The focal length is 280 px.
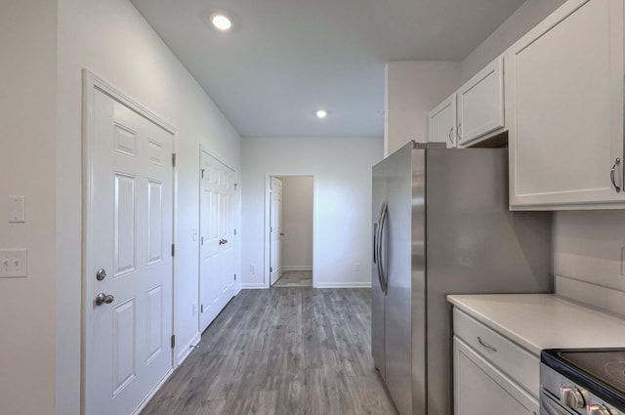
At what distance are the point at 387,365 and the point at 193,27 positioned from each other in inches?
107

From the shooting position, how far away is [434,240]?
1504 millimetres

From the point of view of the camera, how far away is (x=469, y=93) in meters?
1.81

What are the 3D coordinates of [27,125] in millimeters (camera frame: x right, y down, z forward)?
(-1184, -341, 1175)

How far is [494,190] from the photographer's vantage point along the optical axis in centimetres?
152

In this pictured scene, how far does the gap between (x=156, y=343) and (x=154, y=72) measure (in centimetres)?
195

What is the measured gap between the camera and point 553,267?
60.7 inches

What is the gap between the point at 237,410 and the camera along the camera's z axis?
73.9 inches

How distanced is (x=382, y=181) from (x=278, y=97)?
175 cm

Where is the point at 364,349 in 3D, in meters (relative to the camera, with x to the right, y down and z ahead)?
(0.50, 1.36, 2.71)

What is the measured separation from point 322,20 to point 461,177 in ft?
4.42

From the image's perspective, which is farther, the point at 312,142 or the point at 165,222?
the point at 312,142

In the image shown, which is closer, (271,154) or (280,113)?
(280,113)

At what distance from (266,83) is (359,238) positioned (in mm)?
3012

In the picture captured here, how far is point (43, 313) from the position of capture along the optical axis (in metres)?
1.18

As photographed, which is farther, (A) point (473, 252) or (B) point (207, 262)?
(B) point (207, 262)

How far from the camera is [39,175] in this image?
1179mm

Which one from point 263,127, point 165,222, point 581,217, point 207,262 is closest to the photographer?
point 581,217

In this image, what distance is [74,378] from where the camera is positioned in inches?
50.9

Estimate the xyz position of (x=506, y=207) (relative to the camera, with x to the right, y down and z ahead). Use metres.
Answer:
(1.04, 0.00, 1.52)

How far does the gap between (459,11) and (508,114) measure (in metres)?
0.82

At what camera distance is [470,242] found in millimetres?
1519

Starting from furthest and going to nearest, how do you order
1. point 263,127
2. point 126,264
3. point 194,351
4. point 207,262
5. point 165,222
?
point 263,127, point 207,262, point 194,351, point 165,222, point 126,264
